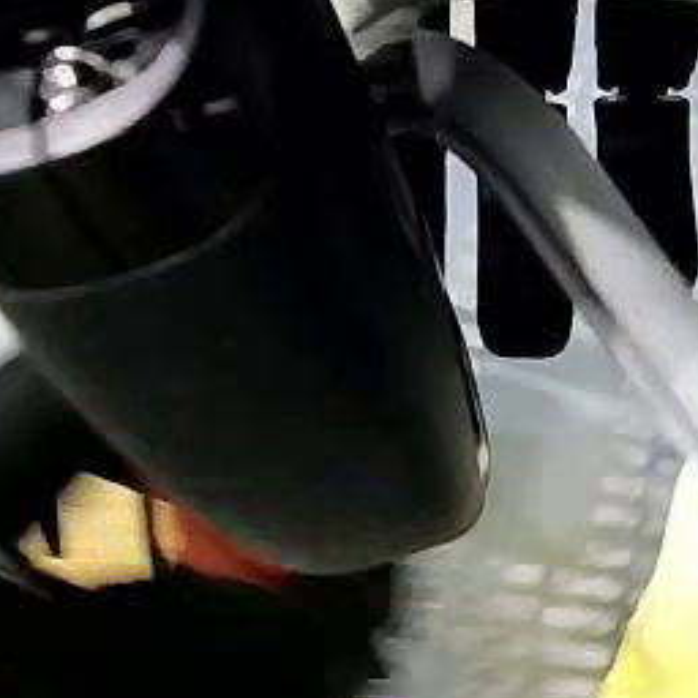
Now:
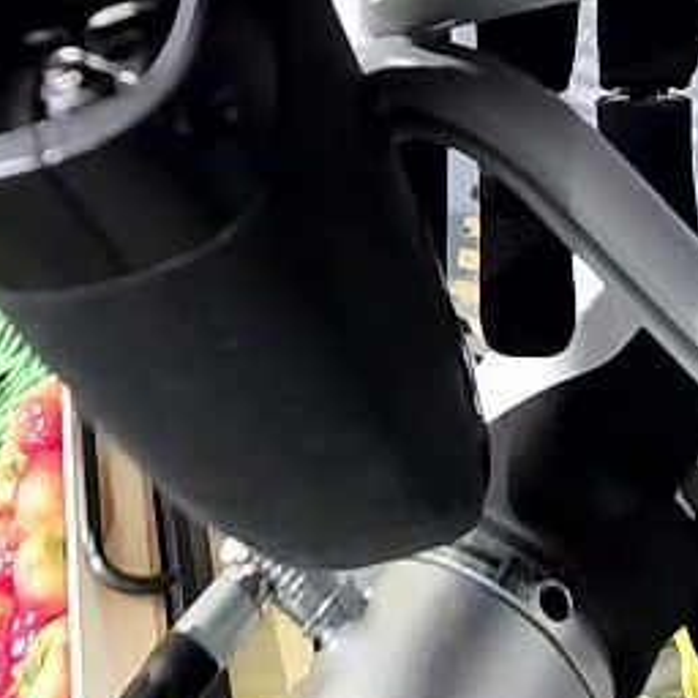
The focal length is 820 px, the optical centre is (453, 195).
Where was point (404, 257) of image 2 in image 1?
on the gripper
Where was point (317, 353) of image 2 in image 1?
on the gripper
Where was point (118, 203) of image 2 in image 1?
on the gripper
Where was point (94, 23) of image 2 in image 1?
on the gripper
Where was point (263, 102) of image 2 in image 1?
on the gripper
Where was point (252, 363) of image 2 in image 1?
on the gripper
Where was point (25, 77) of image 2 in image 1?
on the gripper
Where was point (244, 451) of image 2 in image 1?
on the gripper
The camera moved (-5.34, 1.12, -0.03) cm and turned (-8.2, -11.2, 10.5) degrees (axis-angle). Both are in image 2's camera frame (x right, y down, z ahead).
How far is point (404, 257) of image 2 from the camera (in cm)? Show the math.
In image 1: it moves with the camera, so can't triangulate
Estimated depth ≈ 7.0 cm
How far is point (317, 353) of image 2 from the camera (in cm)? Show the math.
In image 1: it moves with the camera, so can't triangulate
Estimated depth ≈ 6.5 cm
